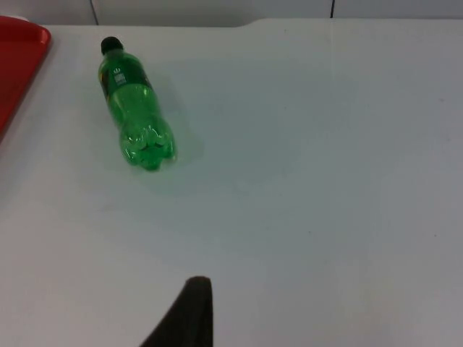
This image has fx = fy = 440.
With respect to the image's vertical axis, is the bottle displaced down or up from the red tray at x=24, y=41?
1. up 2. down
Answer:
2
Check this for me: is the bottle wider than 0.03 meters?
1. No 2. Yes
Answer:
2
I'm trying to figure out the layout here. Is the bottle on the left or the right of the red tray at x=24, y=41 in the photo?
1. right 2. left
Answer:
1
